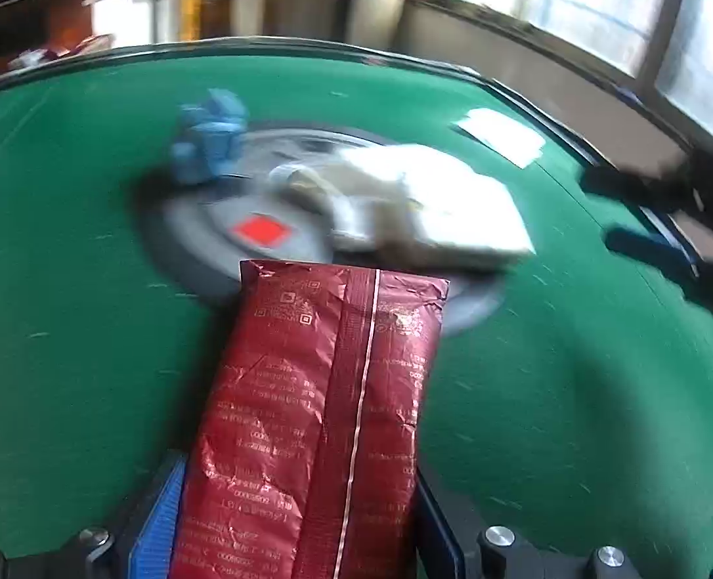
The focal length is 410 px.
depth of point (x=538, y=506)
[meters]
Its depth is about 0.134 m.
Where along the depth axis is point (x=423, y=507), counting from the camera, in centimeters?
I'd say 8.9 cm.
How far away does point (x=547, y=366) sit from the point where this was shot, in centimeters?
18.9 cm or so.
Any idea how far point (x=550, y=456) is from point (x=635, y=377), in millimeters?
Around 106 mm.
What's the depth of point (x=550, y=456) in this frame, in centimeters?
Around 15.2 cm.
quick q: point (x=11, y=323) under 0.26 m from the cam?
Yes
